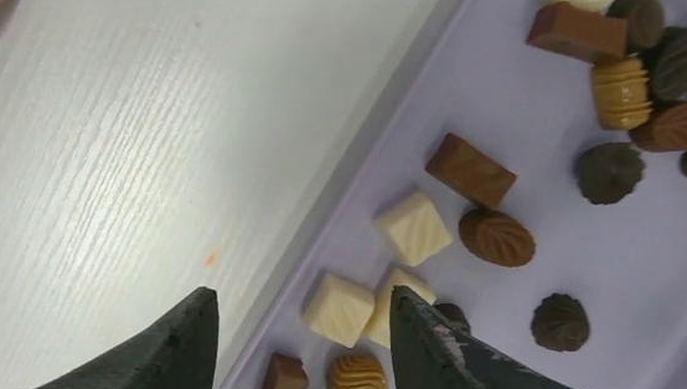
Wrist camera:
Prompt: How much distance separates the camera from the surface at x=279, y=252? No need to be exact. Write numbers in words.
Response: Two hundred forty-six millimetres

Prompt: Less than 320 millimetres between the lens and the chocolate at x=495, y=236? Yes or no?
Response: Yes

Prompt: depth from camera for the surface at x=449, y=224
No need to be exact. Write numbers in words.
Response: Two hundred fifty-seven millimetres

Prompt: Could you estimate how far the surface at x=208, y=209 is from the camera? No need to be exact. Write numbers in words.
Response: Two hundred thirty-six millimetres

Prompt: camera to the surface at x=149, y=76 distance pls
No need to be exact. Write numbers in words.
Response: Two hundred twenty-one millimetres

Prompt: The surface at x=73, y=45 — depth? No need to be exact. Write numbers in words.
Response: Two hundred thirteen millimetres

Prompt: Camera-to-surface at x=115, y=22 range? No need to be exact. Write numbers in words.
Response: Two hundred fifteen millimetres

